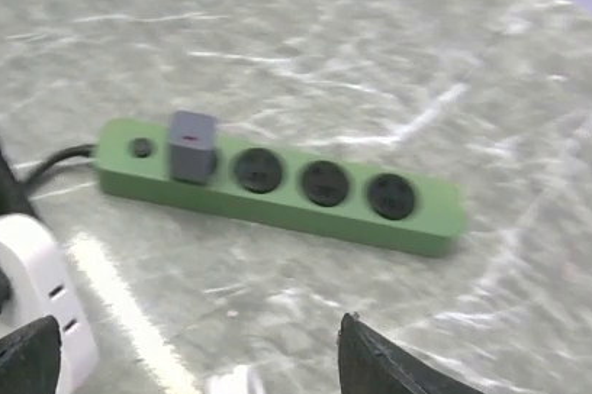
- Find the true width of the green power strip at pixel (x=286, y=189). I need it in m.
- around 0.054 m
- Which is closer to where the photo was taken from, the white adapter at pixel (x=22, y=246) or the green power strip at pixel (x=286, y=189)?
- the white adapter
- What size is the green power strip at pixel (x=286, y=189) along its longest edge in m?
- around 0.250 m
